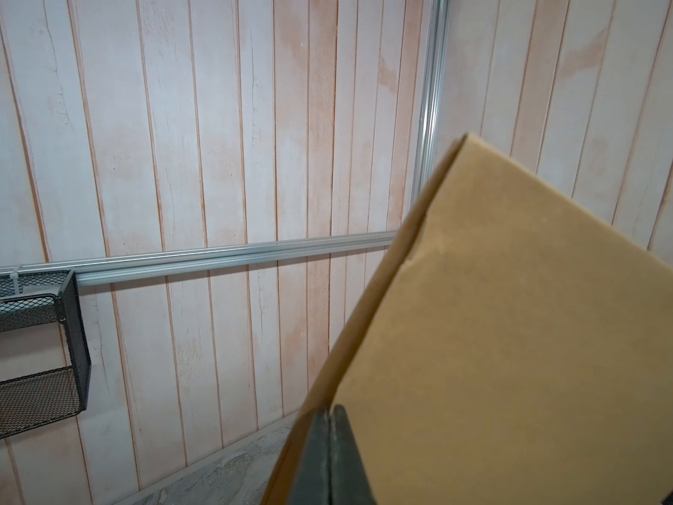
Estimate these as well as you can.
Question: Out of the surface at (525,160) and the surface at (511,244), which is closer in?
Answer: The surface at (525,160) and the surface at (511,244) differ in depth, and the closer of them is the surface at (511,244).

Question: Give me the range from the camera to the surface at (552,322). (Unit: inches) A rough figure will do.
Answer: The distance from the camera to the surface at (552,322) is 4 inches.

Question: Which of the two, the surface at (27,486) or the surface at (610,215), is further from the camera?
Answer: From the camera's viewpoint, the farther of the surface at (27,486) and the surface at (610,215) is the surface at (610,215).

